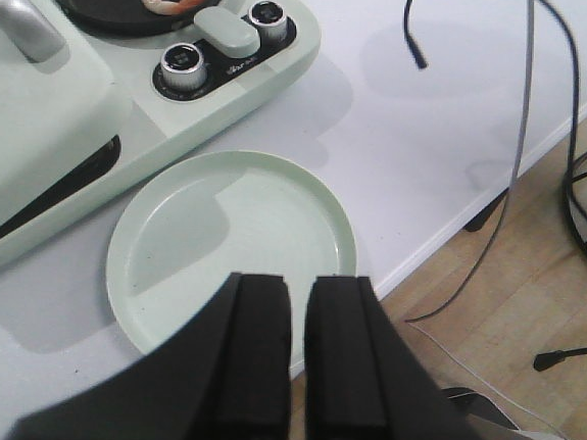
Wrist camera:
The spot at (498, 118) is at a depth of 472 millimeters.
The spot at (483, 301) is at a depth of 1200 millimeters.
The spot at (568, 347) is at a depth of 1157 millimeters.
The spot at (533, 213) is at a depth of 1302 millimeters.
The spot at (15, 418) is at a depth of 340 millimeters.
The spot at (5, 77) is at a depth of 308 millimeters.
